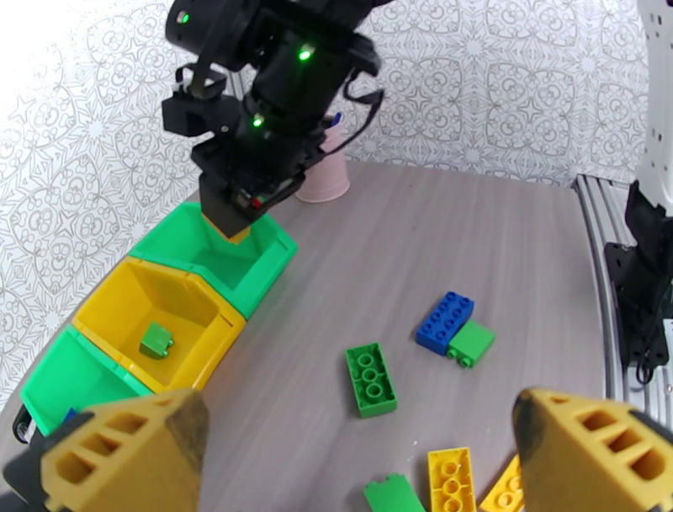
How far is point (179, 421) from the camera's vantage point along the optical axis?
0.075 metres

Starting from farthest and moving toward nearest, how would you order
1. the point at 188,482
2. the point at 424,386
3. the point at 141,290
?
the point at 141,290 > the point at 424,386 > the point at 188,482

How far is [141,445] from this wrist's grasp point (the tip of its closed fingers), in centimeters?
6.0

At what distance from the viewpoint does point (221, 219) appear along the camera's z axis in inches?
10.67

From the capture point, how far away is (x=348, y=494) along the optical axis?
22.1 cm

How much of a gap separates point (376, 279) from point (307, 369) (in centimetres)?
13.7

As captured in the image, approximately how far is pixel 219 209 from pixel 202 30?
0.142 metres

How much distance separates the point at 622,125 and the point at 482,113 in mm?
282

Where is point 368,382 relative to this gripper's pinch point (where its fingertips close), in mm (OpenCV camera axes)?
(10, 68, 192)

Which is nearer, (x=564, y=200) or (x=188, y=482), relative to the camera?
(x=188, y=482)

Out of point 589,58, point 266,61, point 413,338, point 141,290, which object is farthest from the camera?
point 589,58

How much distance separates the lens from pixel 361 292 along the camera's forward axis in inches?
15.50

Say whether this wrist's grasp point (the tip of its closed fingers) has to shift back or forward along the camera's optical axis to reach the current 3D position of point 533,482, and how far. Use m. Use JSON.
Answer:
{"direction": "back", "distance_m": 0.021}

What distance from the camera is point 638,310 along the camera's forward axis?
29.0 centimetres

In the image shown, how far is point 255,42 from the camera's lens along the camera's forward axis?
0.181 meters

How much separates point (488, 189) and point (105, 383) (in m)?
0.612

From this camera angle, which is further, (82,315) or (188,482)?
(82,315)

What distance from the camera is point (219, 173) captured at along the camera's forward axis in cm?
22.9

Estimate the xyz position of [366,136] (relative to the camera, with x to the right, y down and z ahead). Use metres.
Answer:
(0.027, -0.220, 0.696)

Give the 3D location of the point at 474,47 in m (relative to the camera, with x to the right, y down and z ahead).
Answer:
(0.212, -0.342, 0.509)

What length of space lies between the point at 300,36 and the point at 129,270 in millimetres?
346

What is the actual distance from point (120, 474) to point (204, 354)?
10.66 inches

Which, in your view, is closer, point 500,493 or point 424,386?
point 500,493

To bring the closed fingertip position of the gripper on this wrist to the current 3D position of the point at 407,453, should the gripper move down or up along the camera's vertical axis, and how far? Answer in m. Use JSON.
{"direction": "down", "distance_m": 0.120}

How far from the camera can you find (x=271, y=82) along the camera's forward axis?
19.4 centimetres

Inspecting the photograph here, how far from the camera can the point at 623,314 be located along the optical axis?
293mm

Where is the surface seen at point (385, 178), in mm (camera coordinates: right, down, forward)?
(55, -111, 588)
